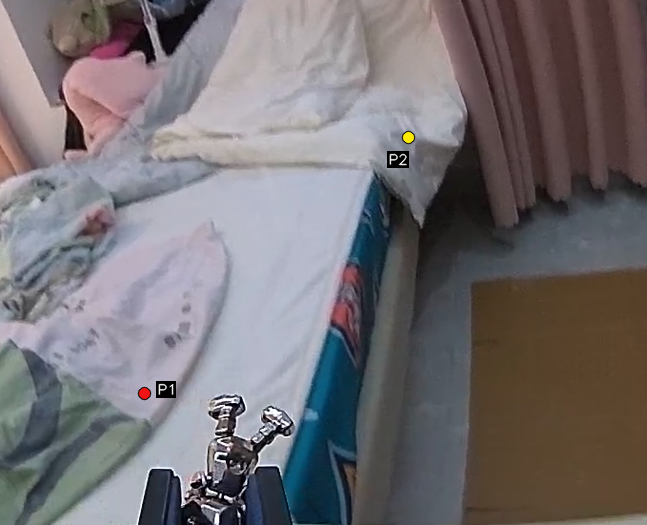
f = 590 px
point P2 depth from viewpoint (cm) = 124.6
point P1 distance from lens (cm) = 67.3
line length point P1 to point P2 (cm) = 82.0
